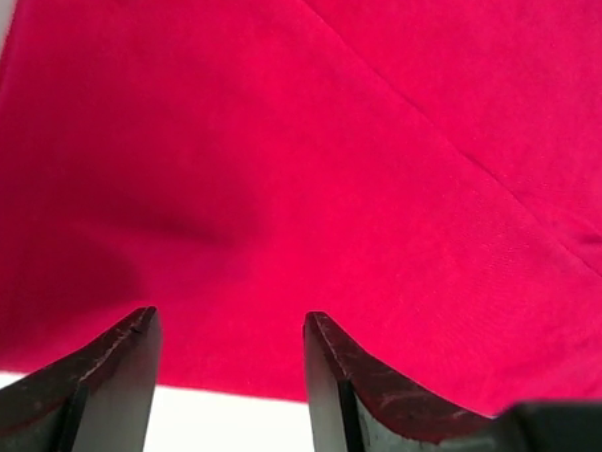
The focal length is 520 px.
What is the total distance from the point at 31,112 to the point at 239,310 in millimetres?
98

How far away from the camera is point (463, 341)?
0.28 meters

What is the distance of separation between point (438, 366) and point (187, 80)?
8.49 inches

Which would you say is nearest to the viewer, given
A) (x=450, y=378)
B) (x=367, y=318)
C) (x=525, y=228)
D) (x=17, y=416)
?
(x=17, y=416)

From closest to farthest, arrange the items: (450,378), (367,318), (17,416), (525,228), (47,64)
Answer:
1. (17,416)
2. (47,64)
3. (367,318)
4. (525,228)
5. (450,378)

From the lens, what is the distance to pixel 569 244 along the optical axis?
0.28 metres

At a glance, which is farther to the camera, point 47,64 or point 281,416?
point 281,416

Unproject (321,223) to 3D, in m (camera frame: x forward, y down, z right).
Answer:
(0.185, -0.001, 0.007)

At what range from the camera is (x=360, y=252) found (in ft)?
0.67

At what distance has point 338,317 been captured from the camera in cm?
21.8

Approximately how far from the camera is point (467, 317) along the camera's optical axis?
273 millimetres

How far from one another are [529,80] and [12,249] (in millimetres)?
184

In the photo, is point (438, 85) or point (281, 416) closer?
point (438, 85)

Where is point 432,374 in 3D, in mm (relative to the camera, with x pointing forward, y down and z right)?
(288, 82, 72)

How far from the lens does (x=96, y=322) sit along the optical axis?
15.4 cm

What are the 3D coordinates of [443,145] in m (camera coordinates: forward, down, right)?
(0.194, -0.029, 0.050)

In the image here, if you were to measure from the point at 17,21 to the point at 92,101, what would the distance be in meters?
0.02

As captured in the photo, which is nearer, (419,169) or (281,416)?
(419,169)

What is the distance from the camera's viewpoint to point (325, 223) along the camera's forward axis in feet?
0.61

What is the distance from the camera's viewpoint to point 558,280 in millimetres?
298

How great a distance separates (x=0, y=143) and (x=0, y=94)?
11 mm

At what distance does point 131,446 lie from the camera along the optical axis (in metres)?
0.11

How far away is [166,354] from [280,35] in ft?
0.36
